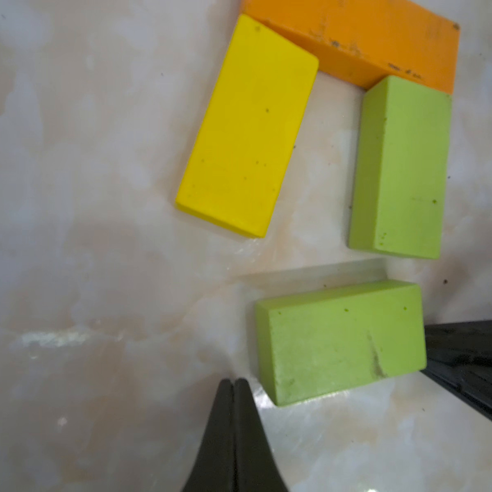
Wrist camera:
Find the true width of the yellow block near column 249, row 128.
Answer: Roughly 2.9 centimetres
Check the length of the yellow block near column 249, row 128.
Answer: Roughly 6.1 centimetres
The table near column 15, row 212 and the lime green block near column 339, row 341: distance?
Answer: Roughly 10.9 centimetres
